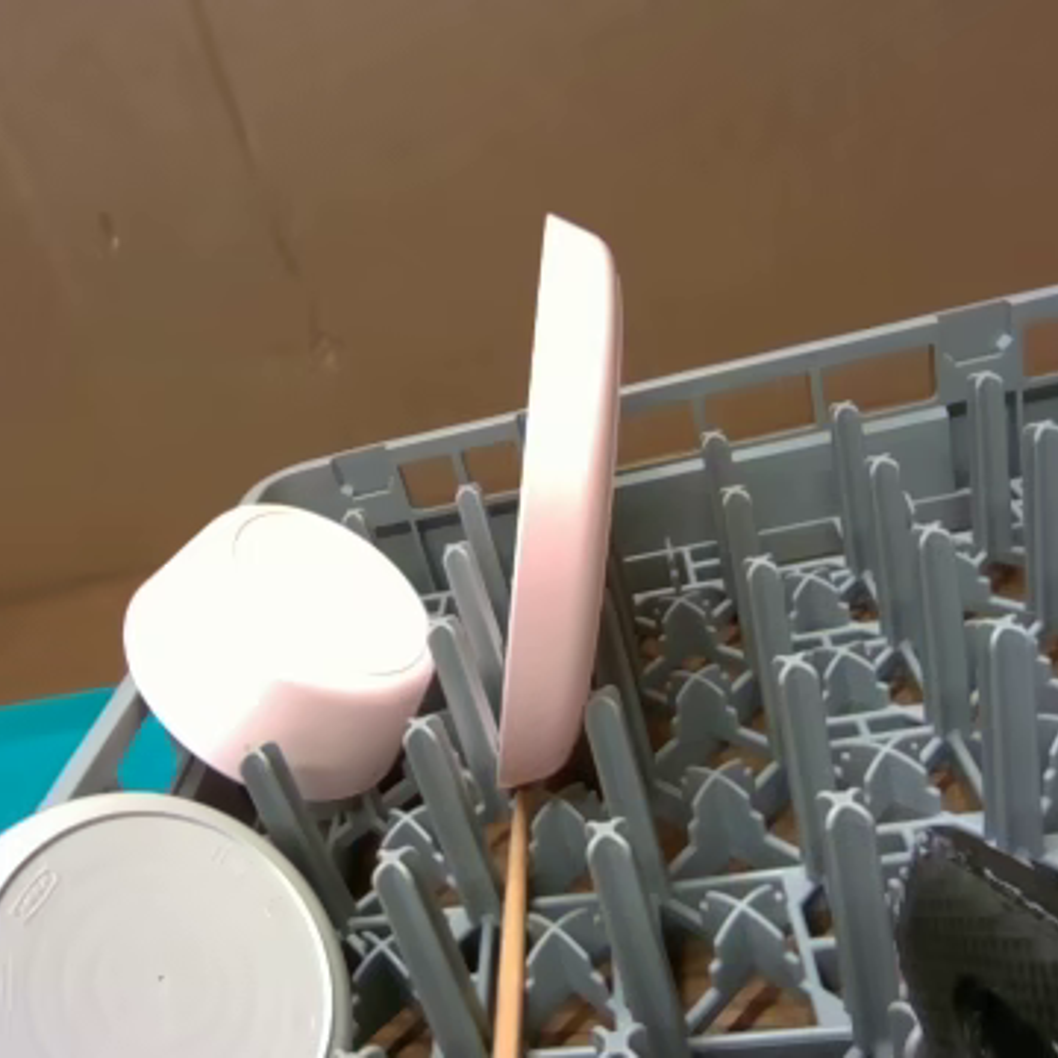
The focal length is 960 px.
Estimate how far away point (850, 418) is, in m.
0.39
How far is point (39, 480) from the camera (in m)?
0.69
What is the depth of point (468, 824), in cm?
29.3
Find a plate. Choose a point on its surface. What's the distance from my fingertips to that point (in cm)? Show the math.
Where the fingertips would meet: pixel (436, 875), depth: about 9.5 cm
Plate: pixel (565, 501), depth: about 23.4 cm
Forward = object depth - fingertip depth = 23.4 - 9.5 = 13.9 cm
Right of the fingertips: about 3.1 cm
Down from the fingertips: about -4.1 cm
Distance = sqrt(forward^2 + right^2 + down^2) = sqrt(13.9^2 + 3.1^2 + (-4.1)^2) = 14.8 cm
